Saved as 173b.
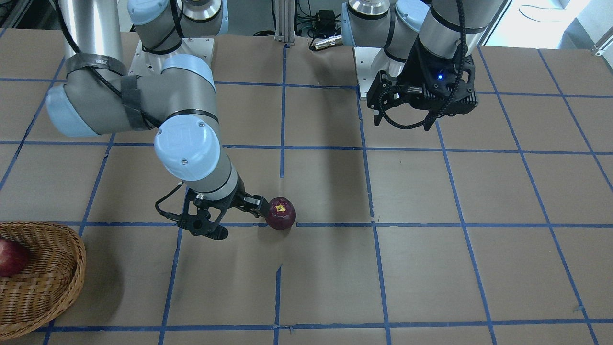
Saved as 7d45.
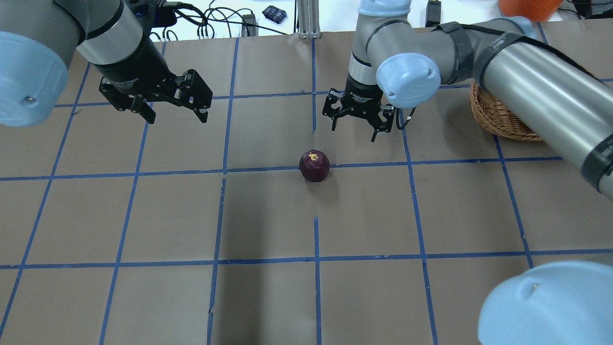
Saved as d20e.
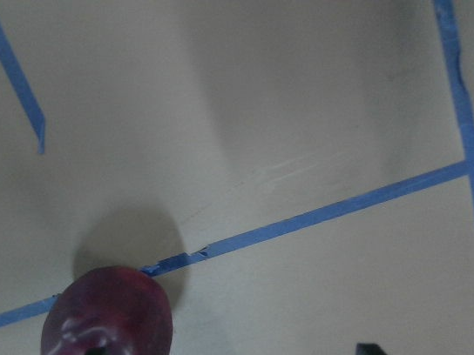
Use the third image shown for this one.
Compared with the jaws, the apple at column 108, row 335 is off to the left.
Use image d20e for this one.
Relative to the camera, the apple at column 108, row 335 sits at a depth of 8 inches.
